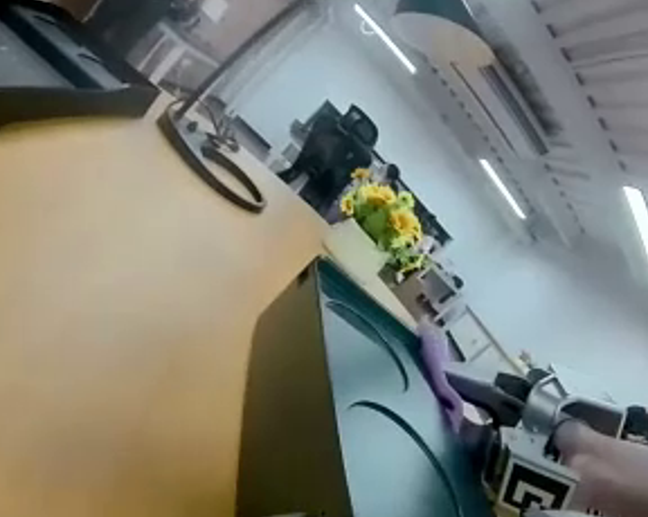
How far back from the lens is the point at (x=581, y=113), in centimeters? approx. 262.8 centimeters
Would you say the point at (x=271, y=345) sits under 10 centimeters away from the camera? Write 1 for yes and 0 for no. 0
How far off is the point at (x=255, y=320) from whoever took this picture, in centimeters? approx. 31.2 centimeters
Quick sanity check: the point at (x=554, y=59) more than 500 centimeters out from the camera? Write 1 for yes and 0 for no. 0
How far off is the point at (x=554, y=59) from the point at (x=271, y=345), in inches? approx. 143.5 inches
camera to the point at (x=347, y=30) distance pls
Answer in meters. approx. 4.921 meters
